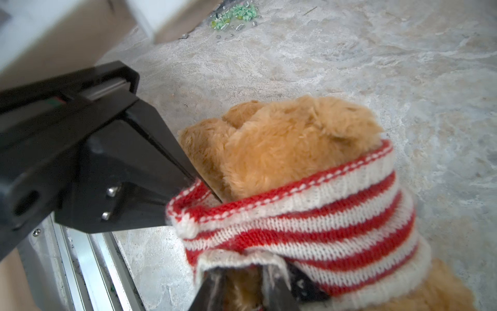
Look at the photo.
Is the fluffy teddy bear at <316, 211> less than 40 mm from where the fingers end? No
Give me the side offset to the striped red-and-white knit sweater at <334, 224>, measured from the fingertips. 1.8 in to the right
